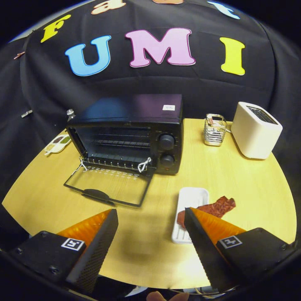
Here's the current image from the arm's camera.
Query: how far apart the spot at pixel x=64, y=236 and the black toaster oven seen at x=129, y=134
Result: 446 millimetres
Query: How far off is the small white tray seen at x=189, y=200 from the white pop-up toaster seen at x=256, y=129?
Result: 314 millimetres
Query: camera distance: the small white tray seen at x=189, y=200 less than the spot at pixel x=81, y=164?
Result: yes
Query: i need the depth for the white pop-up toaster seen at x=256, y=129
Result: 323 millimetres
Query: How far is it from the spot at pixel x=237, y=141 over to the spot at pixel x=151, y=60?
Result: 620 millimetres
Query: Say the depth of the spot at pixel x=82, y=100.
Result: 790 millimetres
